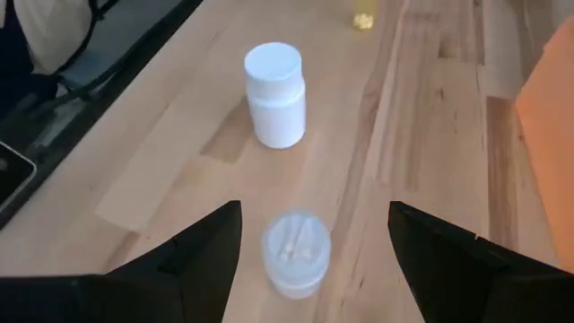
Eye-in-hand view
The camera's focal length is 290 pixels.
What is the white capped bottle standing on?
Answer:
It is standing on a wooden tabletop.
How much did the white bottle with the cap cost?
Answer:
The photo can't show that.
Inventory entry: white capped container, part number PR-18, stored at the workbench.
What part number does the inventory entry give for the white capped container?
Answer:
The inventory entry gives the part number as PR-18.
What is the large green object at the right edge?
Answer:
It's orange, not green.
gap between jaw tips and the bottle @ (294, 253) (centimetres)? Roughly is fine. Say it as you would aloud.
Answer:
Three centimetres
